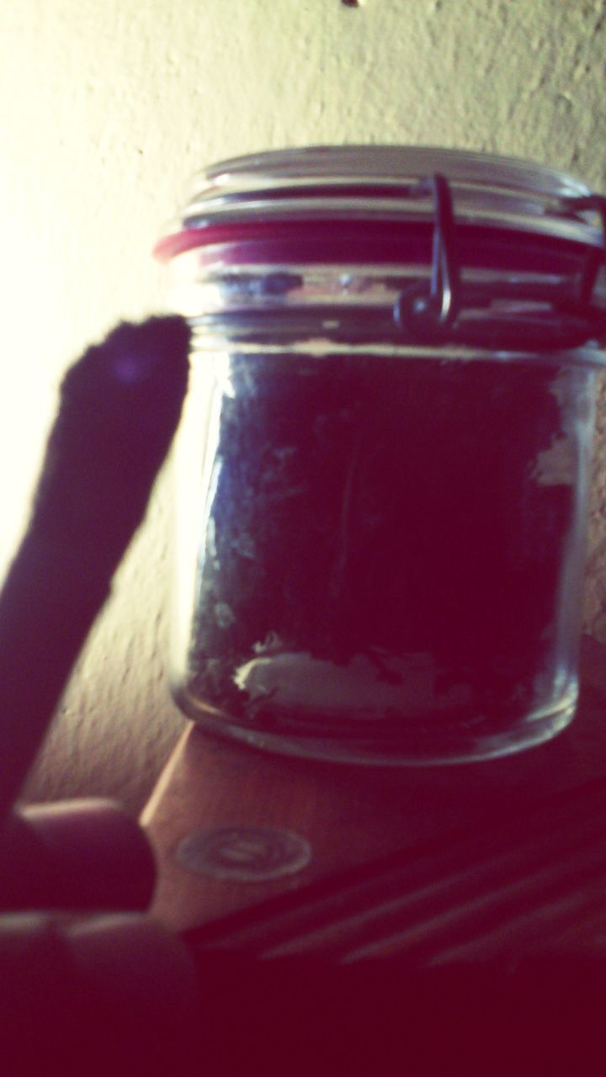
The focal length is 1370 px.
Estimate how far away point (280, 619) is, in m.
0.309
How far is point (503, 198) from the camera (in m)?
0.306
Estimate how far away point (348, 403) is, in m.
0.301
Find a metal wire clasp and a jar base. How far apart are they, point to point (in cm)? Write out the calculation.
Metal wire clasp: pixel (443, 273), depth ≈ 28.5 cm
Jar base: pixel (403, 745), depth ≈ 30.4 cm
Gap in the image plane ≈ 10.1 cm
Depth gap = 30.4 - 28.5 = 1.9 cm
Distance = √(gap in the image plane² + depth gap²) = √(10.1² + 1.9²) = 10.3 cm
